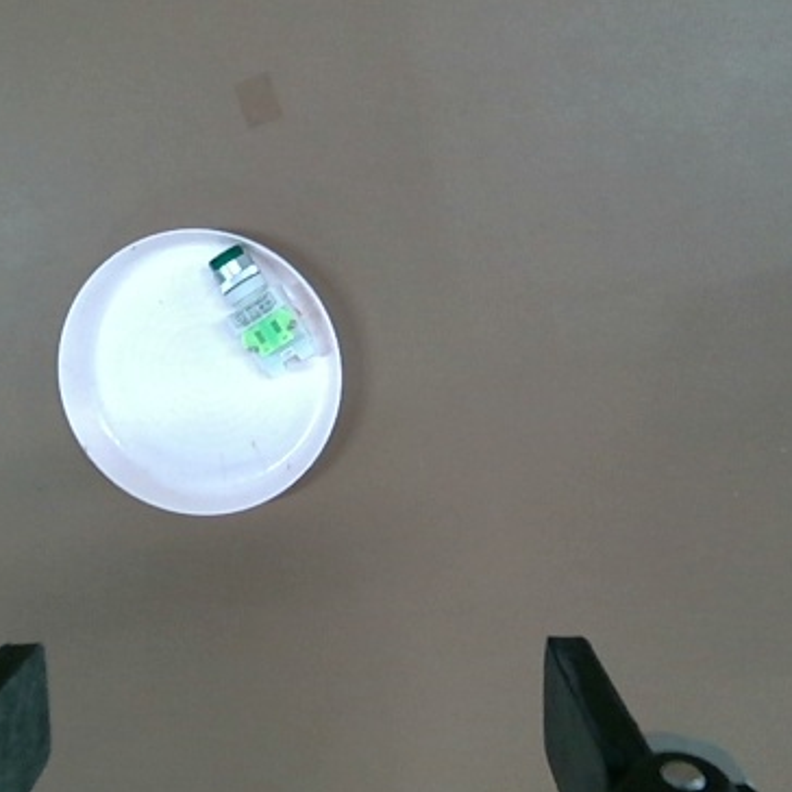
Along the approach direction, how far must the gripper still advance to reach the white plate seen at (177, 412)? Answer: approximately 39.5 cm
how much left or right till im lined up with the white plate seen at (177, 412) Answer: left 10.8 cm
